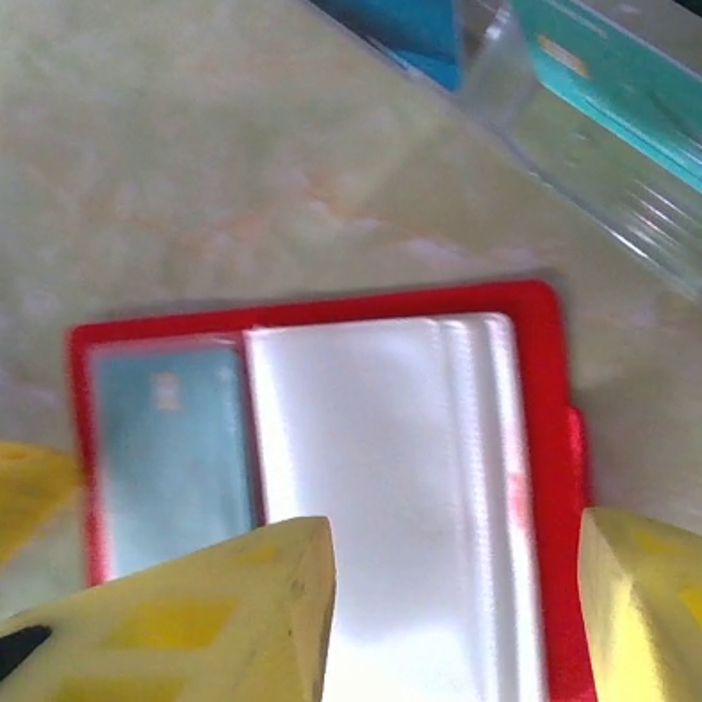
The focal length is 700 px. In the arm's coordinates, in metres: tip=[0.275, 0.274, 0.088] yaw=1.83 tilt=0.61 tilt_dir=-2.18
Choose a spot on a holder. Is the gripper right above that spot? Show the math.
Holder: at (555, 382)
Where the gripper would land: (586, 437)
Error right in the picture ≈ -0.007 m
Error up in the picture ≈ 0.012 m
Picture right, in the arm's axes = (cos(yaw), sin(yaw)) = (cos(1.83), sin(1.83)) = (-0.256, 0.967)
Picture up, in the arm's axes = (-sin(yaw), cos(yaw)) = (-0.967, -0.256)
Move = error right × picture right + error up × picture up = -0.007 × (-0.256, 0.967) + 0.012 × (-0.967, -0.256) = (-0.010, -0.010) m
Goal = tip + move = (0.275, 0.274) + (-0.010, -0.010) = (0.265, 0.264) m
Distance to move = √((-0.010)² + (-0.010)²) = 0.014 m
Lined up (within 0.02 m)? 0.014 < 0.02, so yes
